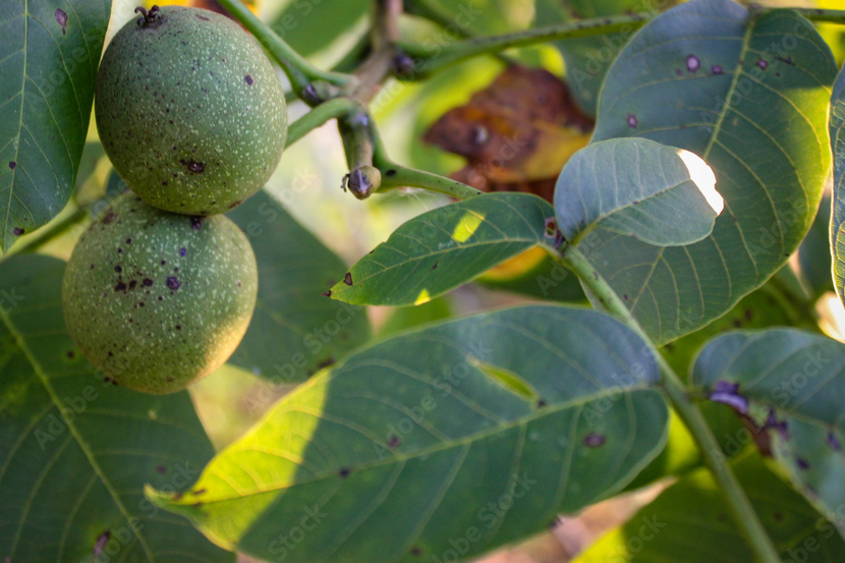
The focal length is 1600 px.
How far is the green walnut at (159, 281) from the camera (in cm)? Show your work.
Edge pixels: (133, 193), (133, 390)
Real size ≈ 4.5 cm
Size in pixels = 390 - 193 = 197 px
Distance = focal length * real size / size in pixels = 1600 * 4.5 / 197 = 36.5 cm
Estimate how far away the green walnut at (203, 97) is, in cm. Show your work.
Edge pixels: (191, 7), (191, 215)
Real size ≈ 4.6 cm
Size in pixels = 215 - 7 = 208 px
Distance = focal length * real size / size in pixels = 1600 * 4.6 / 208 = 35.4 cm
